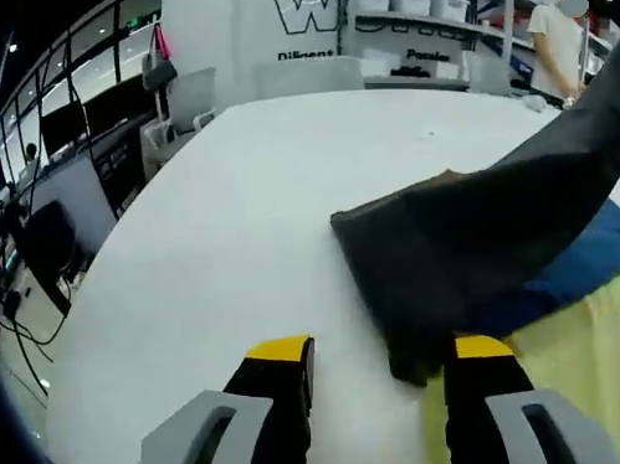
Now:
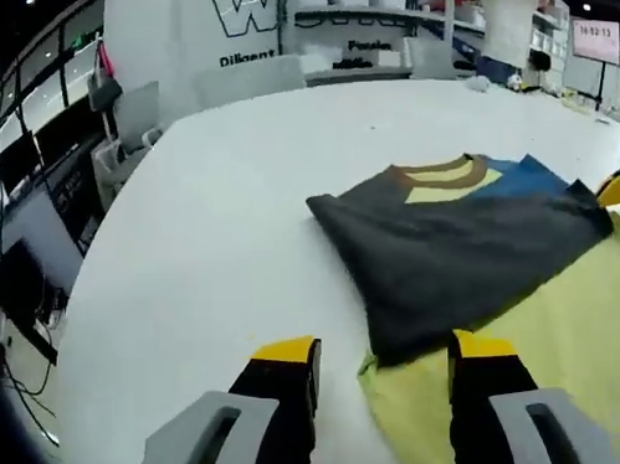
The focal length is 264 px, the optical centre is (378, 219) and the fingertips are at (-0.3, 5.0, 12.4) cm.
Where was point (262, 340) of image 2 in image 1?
[262, 336]
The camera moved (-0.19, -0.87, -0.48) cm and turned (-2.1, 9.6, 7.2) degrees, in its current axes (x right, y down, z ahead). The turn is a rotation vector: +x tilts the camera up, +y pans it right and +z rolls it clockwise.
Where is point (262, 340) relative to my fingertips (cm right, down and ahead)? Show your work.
Same point in image 1: (262, 336)
Lens distortion: too large to triangulate
Depth by eye ≈ 14.1 cm
Right of the camera ≈ -7.2 cm
Down from the camera ≈ 7.6 cm
Offset = (right, down, depth) - fingertips = (-7.2, 7.6, 14.1) - (-0.3, 5.0, 12.4) = (-6.9, 2.6, 1.7) cm
Between the fingers? no
